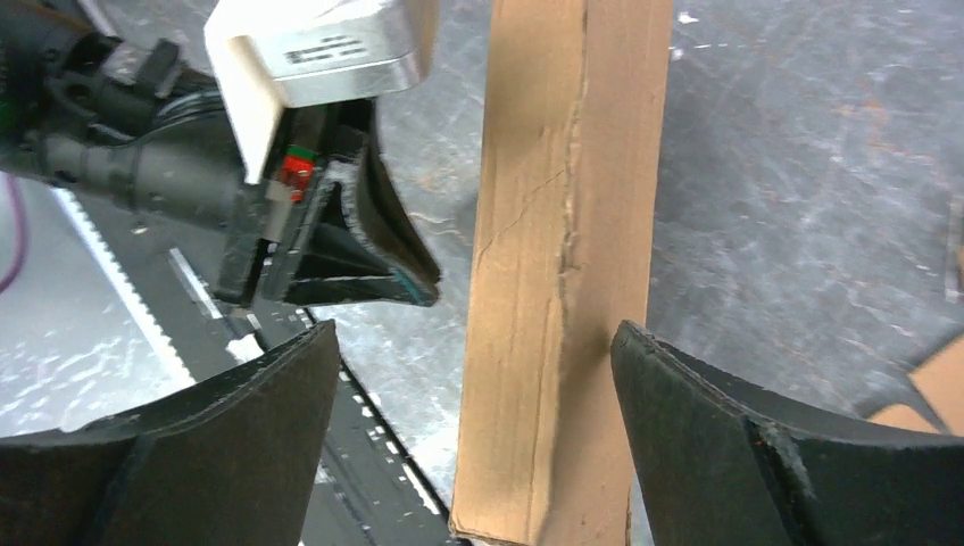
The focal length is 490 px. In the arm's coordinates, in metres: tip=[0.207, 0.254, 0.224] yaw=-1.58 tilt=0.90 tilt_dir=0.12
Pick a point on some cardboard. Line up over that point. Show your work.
Cardboard: at (576, 50)
Where the gripper would land: (522, 297)
Gap right in the picture ~ 0.030 m
Gap up in the picture ~ 0.086 m
Picture right, in the arm's axes = (cos(yaw), sin(yaw)) = (cos(-1.58), sin(-1.58)) = (-0.009, -1.000)
Picture up, in the arm's axes = (-sin(yaw), cos(yaw)) = (1.000, -0.009)
Move = gap right * picture right + gap up * picture up = 0.030 * (-0.009, -1.000) + 0.086 * (1.000, -0.009) = (0.086, -0.031) m
Goal = tip + move = (0.207, 0.254) + (0.086, -0.031) = (0.293, 0.223) m
Length of the move = sqrt(0.086**2 + (-0.031)**2) = 0.091 m
Lined up before moving (within 0.02 m)? 0.091 >= 0.02, so no
